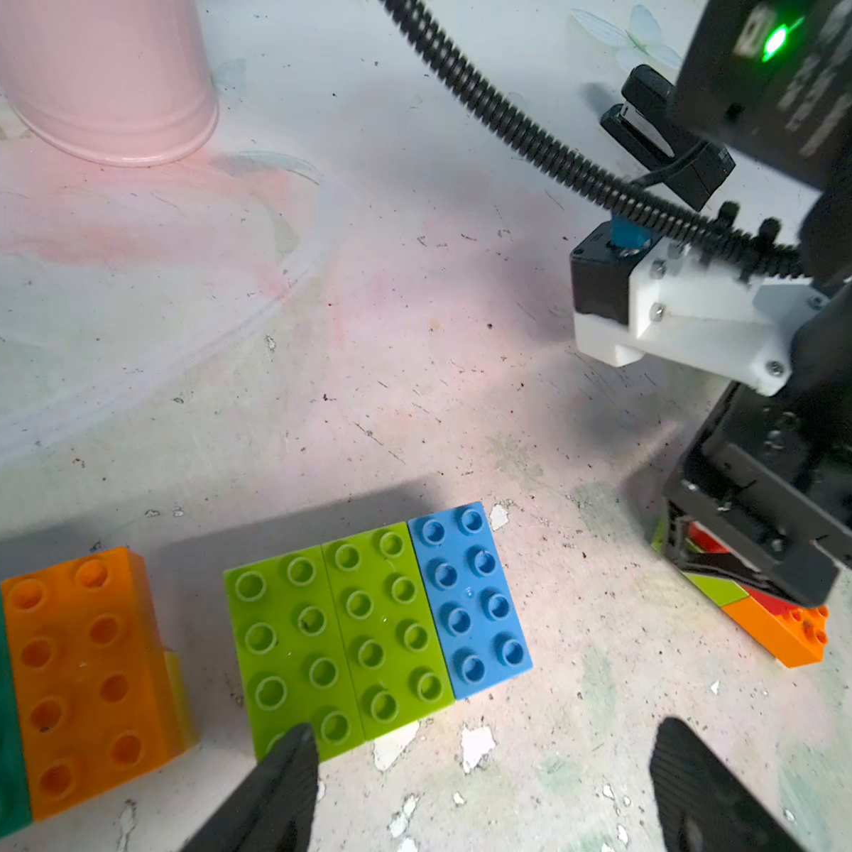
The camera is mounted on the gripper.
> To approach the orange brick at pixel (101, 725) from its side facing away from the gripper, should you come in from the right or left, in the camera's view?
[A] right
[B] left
[B]
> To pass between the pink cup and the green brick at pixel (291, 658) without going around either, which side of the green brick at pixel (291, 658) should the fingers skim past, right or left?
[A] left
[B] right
[A]
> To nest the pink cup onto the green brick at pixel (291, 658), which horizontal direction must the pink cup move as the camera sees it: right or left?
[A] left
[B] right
[B]
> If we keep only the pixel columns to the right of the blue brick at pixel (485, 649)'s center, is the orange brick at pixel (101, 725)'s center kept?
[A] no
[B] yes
[A]
